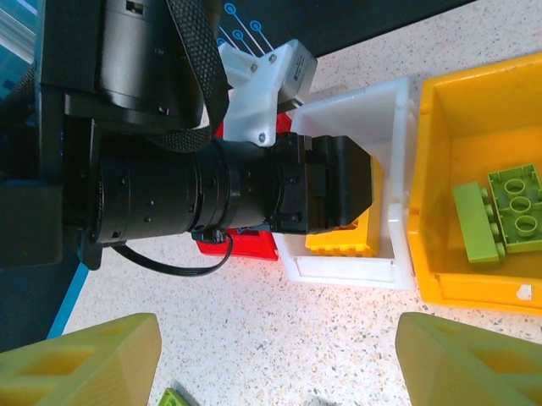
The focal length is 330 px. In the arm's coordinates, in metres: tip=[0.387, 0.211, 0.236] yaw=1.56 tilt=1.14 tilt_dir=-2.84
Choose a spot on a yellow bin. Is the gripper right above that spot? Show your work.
Yellow bin: pixel (435, 160)
Spot straight below the gripper: (443, 387)
Offset right in the image ≈ 0.048 m (measured parallel to the ground, though from here the point appears left of the landing spot)
Offset up in the image ≈ 0.156 m
Image right, in the arm's axes = (cos(yaw), sin(yaw)) = (cos(1.56), sin(1.56)) = (0.011, 1.000)
Image up, in the arm's axes = (-sin(yaw), cos(yaw)) = (-1.000, 0.011)
Move = offset right × image right + offset up × image up = 0.048 × (0.011, 1.000) + 0.156 × (-1.000, 0.011) = (-0.155, 0.050) m
New position = tip + move = (0.387, 0.211) + (-0.155, 0.050) = (0.232, 0.261) m
Length of the move = √((-0.155)² + 0.050²) = 0.163 m
Lined up (within 0.02 m)? 0.163 ≥ 0.02, so no
